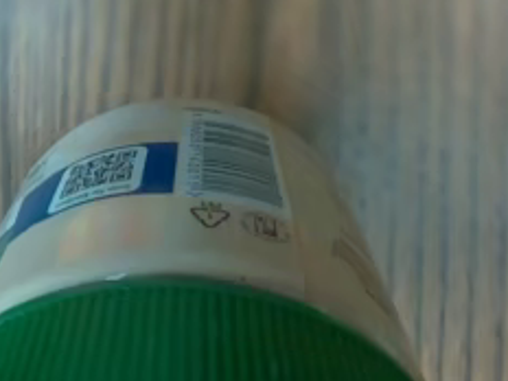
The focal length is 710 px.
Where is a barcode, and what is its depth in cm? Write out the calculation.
Pixel: (231, 169)
Edge pixels: (188, 154), (277, 167)
Size in pixels = √((277 - 188)² + (167 - 154)²) = 90 px
True size ≈ 1.3 cm
Distance from the camera = focal length · true size / size in pixels = 710 · 1.3 / 90 = 10.3 cm
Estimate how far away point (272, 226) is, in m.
0.09
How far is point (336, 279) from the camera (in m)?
0.08
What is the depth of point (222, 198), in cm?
9.0
